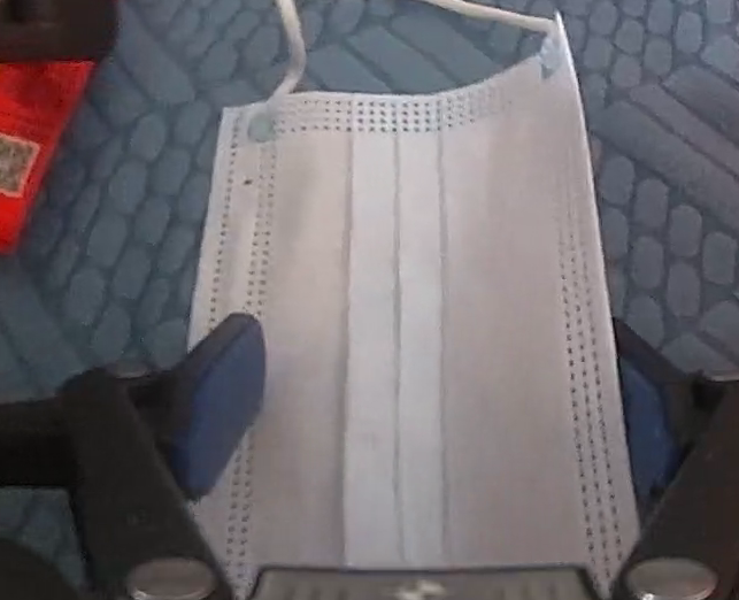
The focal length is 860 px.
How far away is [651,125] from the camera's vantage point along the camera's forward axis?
7.50 inches

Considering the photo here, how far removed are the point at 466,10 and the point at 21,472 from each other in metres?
0.163

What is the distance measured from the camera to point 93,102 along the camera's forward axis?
19.6 centimetres

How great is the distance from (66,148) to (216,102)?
38 mm

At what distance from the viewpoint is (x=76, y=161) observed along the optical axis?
0.189 metres

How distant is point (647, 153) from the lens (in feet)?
0.614

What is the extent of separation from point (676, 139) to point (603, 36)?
3.5 cm

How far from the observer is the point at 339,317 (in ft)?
0.545

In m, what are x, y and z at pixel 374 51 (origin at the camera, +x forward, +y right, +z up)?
(0.200, 0.001, 0.060)

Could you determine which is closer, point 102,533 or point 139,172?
point 102,533

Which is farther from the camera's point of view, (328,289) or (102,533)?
(328,289)

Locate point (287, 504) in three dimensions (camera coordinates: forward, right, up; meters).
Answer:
(0.151, -0.015, -0.037)

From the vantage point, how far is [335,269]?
0.560 feet

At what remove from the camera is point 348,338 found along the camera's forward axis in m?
0.164

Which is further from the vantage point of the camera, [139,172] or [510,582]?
[139,172]

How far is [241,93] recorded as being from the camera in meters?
0.194

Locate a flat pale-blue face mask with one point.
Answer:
[410, 294]

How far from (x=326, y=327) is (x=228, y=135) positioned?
53 millimetres
